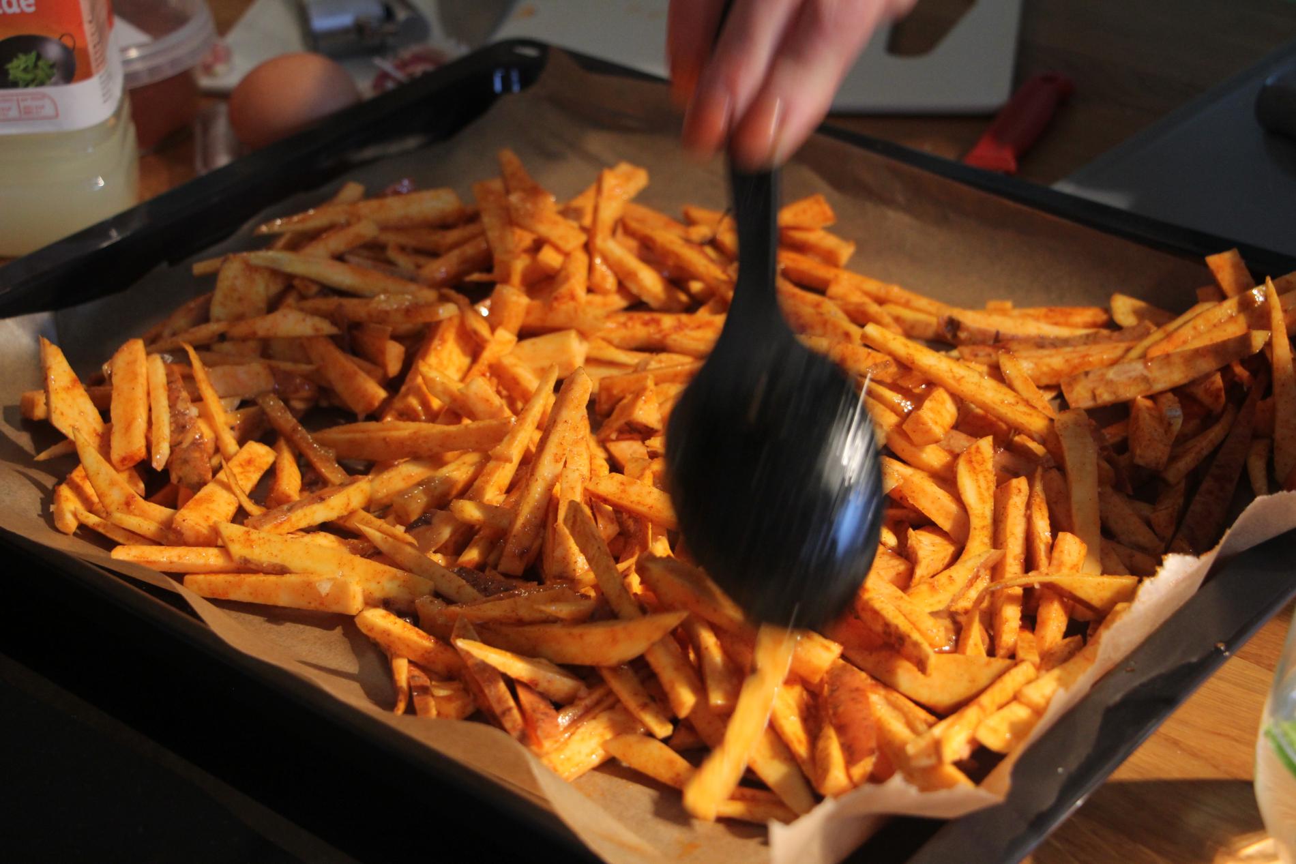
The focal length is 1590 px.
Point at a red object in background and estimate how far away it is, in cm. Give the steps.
Pixel: (1020, 123)
Opposite edges: (980, 167), (1063, 76)
Size in pixels = √((1063 - 980)² + (167 - 76)²) = 123 px
Physical size ≈ 6.0 cm
Depth = focal length · physical size / size in pixels = 1590 · 6.0 / 123 = 77.6 cm
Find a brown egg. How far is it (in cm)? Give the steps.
Pixel: (288, 97)
Opposite edges: (230, 121), (348, 74)
Size in pixels = √((348 - 230)² + (121 - 74)²) = 127 px
Physical size ≈ 5.9 cm
Depth = focal length · physical size / size in pixels = 1590 · 5.9 / 127 = 73.9 cm
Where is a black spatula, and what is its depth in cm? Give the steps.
Pixel: (775, 451)
Opposite edges: (737, 171), (799, 626)
Size in pixels = √((799 - 737)² + (626 - 171)²) = 459 px
Physical size ≈ 13.1 cm
Depth = focal length · physical size / size in pixels = 1590 · 13.1 / 459 = 45.4 cm
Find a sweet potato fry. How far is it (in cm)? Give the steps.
Pixel: (323, 564)
Opposite edges: (217, 530), (429, 592)
Size in pixels = √((429 - 217)² + (592 - 530)²) = 221 px
Physical size ≈ 7.1 cm
Depth = focal length · physical size / size in pixels = 1590 · 7.1 / 221 = 51.1 cm
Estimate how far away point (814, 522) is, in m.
0.446
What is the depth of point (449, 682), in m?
0.493
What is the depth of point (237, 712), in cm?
49.4
